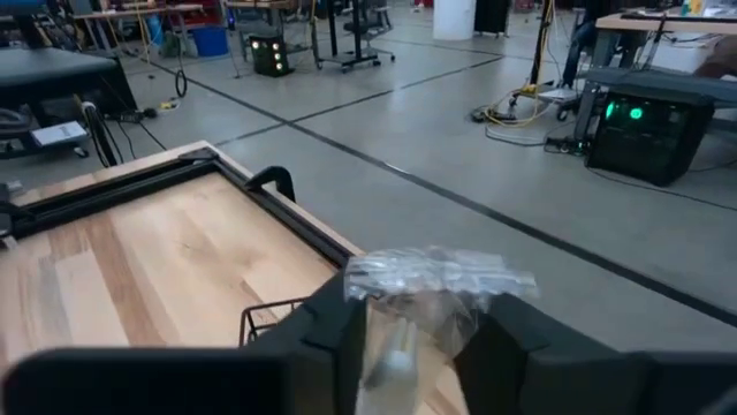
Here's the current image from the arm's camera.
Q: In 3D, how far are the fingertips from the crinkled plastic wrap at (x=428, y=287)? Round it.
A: 3 cm
